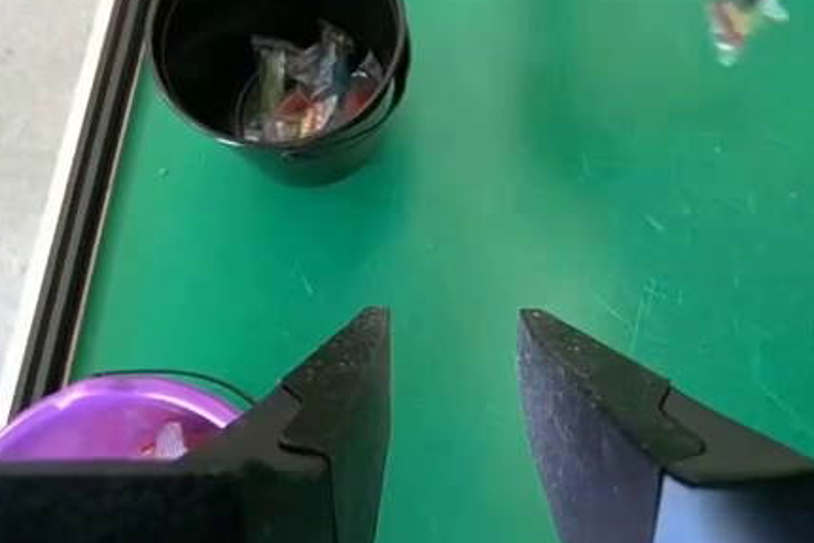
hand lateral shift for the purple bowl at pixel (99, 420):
Left: 15.6 centimetres.
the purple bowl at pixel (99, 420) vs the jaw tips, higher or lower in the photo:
Lower.
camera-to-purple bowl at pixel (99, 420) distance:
29.3 centimetres.
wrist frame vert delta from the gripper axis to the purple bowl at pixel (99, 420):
Down: 13.2 centimetres.
